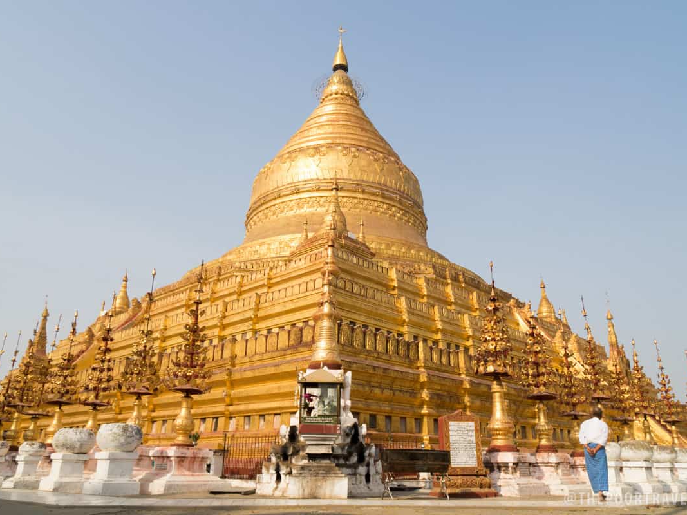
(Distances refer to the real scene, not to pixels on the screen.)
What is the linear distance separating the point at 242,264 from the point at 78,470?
61.3ft

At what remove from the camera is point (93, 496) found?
11.6 meters

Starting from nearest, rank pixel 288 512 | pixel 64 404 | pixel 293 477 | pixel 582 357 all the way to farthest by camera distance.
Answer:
pixel 288 512, pixel 293 477, pixel 64 404, pixel 582 357

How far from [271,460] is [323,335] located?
186 inches

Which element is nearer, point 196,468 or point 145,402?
point 196,468

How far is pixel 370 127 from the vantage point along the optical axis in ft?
143

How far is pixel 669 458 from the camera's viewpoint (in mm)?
14511

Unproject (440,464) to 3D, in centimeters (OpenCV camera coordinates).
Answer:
(243, 517, 1404)

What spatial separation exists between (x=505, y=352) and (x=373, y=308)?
8769mm

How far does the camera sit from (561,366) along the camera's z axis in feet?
96.2

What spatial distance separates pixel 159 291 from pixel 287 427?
24.4m

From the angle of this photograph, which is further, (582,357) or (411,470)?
(582,357)

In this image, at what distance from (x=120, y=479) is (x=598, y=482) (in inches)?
387

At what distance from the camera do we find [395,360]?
2239cm

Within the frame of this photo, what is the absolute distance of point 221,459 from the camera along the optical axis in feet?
55.1

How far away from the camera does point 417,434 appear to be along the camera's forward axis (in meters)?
21.5

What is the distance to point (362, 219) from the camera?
35736 mm

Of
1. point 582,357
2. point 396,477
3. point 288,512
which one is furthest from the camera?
point 582,357

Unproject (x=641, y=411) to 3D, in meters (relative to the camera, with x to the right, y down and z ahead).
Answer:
(12.45, 6.44, 23.56)

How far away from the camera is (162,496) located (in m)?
12.6

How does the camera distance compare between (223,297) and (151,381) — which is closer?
(151,381)

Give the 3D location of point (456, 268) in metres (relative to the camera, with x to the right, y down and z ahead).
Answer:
(6.76, 0.63, 33.55)

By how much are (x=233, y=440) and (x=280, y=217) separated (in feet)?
63.0
